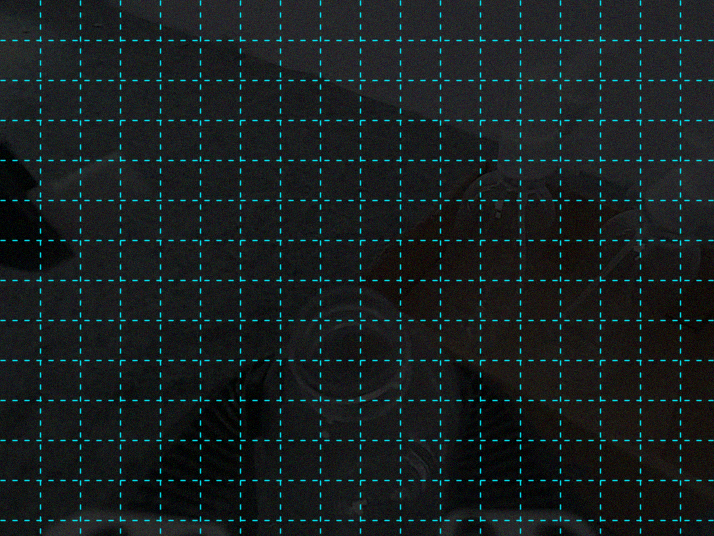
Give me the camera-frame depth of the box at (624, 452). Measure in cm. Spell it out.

Eighteen centimetres

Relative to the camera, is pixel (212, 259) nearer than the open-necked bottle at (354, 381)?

No

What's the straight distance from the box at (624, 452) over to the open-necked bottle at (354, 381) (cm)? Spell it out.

Thirteen centimetres

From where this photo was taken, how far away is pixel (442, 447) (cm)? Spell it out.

Eleven centimetres

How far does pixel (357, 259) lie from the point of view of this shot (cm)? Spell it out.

Thirty-two centimetres

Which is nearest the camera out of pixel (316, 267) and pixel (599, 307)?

Pixel (599, 307)

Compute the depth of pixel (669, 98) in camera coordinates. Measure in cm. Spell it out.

Thirty-seven centimetres

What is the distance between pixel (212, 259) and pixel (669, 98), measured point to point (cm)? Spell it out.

Thirty-five centimetres

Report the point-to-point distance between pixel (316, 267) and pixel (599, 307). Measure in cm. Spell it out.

Sixteen centimetres

